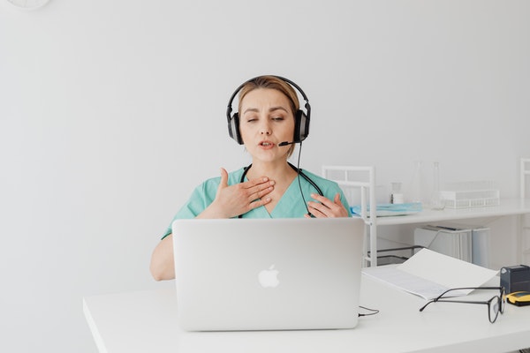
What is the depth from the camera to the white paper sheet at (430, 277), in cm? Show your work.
Edges: (363, 270), (497, 274)
Physical size parallel to the image plane ≈ 37.3 cm
Size in the image = √((497 − 363)² + (274 − 270)²) = 134 px
Focal length ≈ 540 px
Distance from the camera = focal length × physical size / size in the image = 540 × 37.3 / 134 = 150.3 cm
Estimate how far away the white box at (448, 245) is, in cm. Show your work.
Edges: (414, 244), (489, 247)
Physical size parallel to the image plane ≈ 39.7 cm
Size in the image = √((489 − 414)² + (247 − 244)²) = 75 px
Distance from the camera = focal length × physical size / size in the image = 540 × 39.7 / 75 = 285.8 cm
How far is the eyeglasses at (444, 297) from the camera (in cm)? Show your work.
Edges: (429, 300), (503, 312)
Physical size parallel to the image plane ≈ 16.6 cm
Size in the image = √((503 − 429)² + (312 − 300)²) = 75 px
Distance from the camera = focal length × physical size / size in the image = 540 × 16.6 / 75 = 119.5 cm
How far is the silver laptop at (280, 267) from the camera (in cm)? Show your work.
Edges: (175, 275), (361, 273)
Physical size parallel to the image plane ≈ 35.9 cm
Size in the image = √((361 − 175)² + (275 − 273)²) = 186 px
Distance from the camera = focal length × physical size / size in the image = 540 × 35.9 / 186 = 104.2 cm
